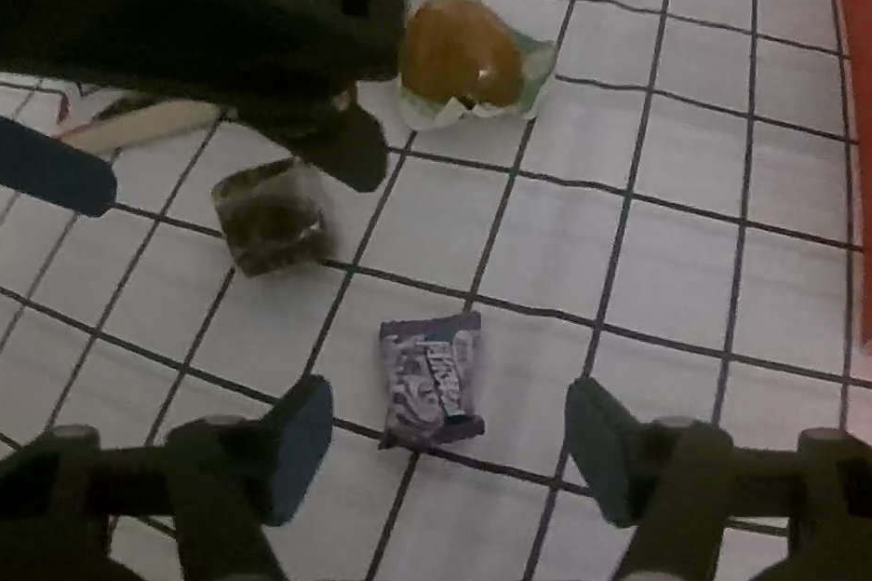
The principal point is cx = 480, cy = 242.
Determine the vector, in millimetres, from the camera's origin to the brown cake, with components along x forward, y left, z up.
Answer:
(197, 51, 4)
